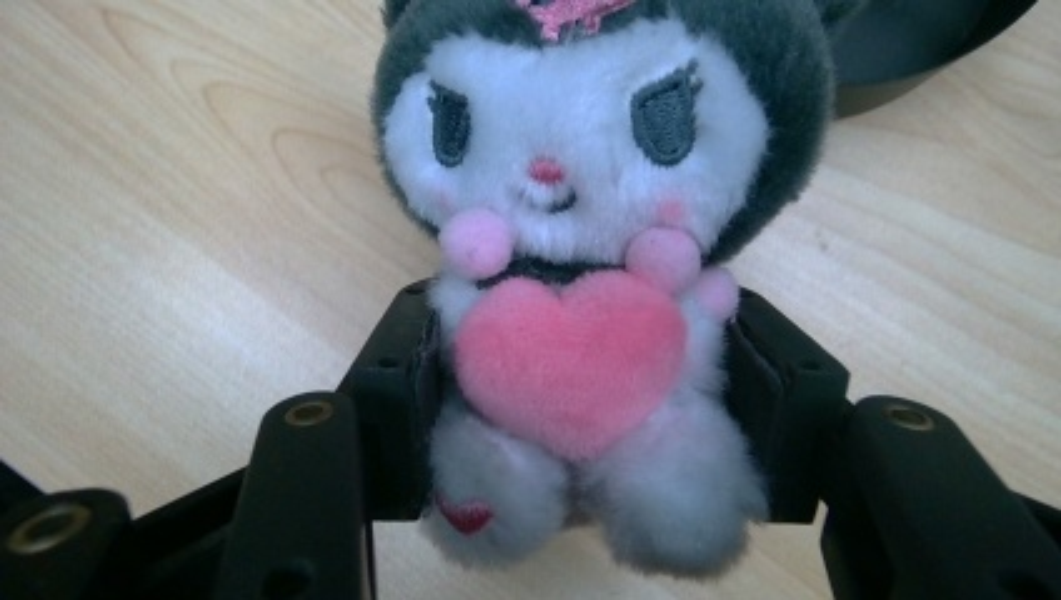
### With y measured upward from the image's bottom edge, which of the plush toy or the fat pink felt heart comes first when sorting by y ascending?
the fat pink felt heart

### Scanning this photo from bottom to top, which do you reach first, the plush toy or the fat pink felt heart?
the fat pink felt heart

